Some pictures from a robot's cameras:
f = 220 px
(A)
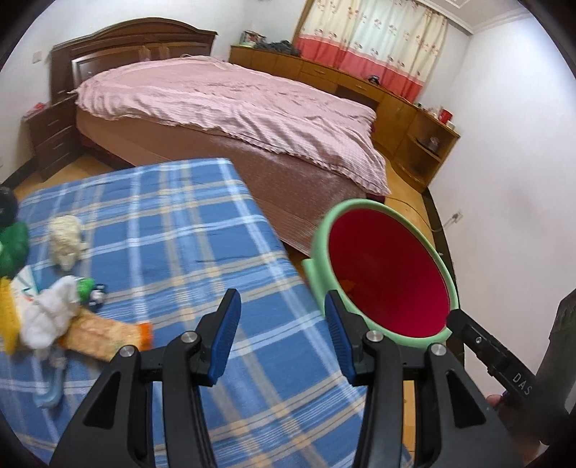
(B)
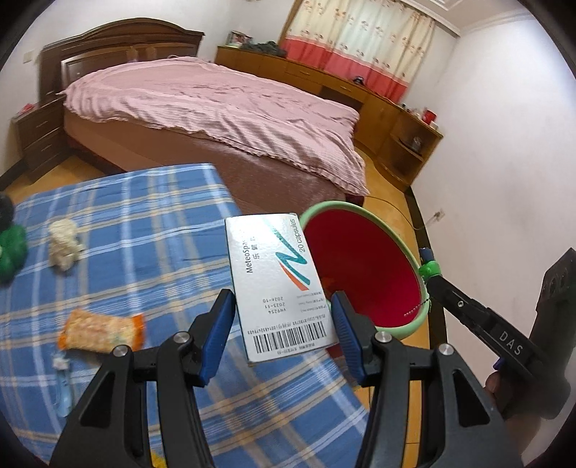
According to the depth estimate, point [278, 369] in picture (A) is 17.4 centimeters from the camera.
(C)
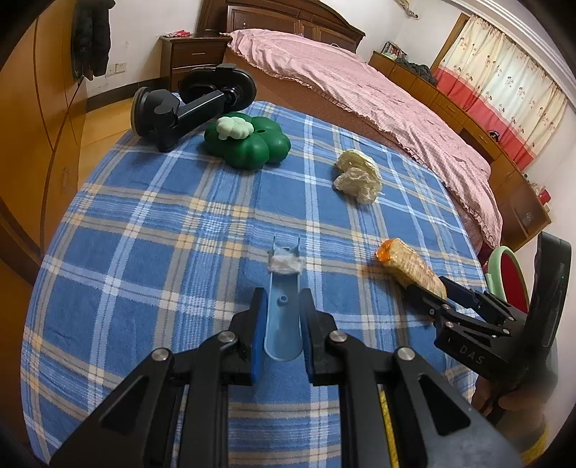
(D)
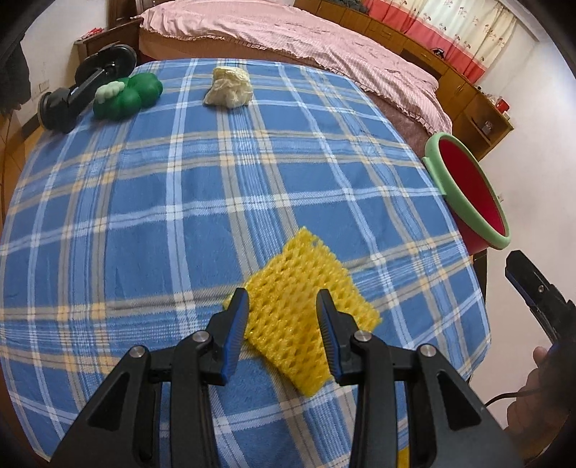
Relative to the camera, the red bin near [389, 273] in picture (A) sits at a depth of 40.7 centimeters.
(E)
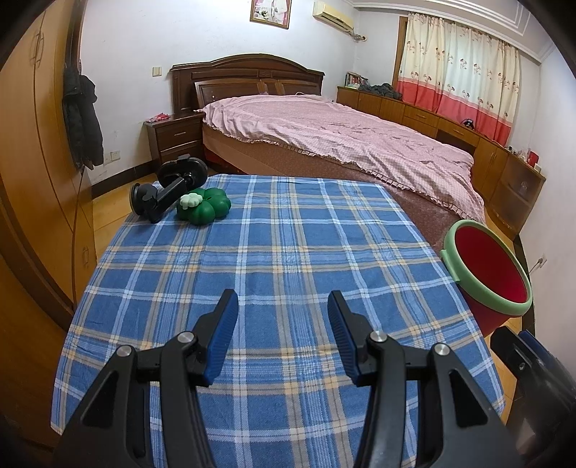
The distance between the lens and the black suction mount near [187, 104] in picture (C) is 19.2 centimeters.
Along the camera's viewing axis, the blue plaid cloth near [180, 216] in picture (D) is 15.0 centimeters out.
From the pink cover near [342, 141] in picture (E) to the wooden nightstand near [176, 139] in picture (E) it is 126.2 centimeters.
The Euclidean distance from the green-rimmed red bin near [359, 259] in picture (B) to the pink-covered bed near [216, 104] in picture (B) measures 86.7 centimeters.
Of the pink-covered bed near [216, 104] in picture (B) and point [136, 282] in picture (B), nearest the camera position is point [136, 282] in picture (B).
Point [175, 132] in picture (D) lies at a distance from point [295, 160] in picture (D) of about 12.6 centimeters.
